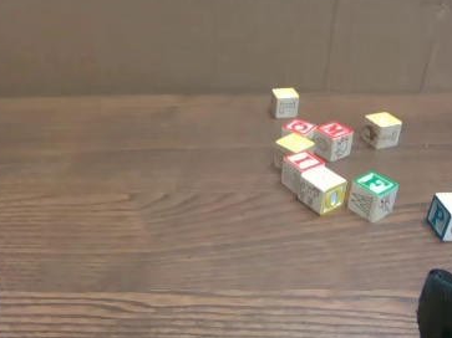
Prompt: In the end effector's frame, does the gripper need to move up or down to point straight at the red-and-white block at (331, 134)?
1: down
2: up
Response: 1: down

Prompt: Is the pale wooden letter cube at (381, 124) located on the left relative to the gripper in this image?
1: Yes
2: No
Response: 2: No

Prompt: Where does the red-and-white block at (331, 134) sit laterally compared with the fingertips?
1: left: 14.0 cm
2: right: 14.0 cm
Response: 2: right: 14.0 cm

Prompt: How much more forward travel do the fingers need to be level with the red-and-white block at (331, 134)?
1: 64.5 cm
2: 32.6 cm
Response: 2: 32.6 cm

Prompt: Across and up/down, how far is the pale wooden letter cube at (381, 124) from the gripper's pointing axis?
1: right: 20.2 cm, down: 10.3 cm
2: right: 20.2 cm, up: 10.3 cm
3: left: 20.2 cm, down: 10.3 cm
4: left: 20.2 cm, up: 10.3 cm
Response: 1: right: 20.2 cm, down: 10.3 cm

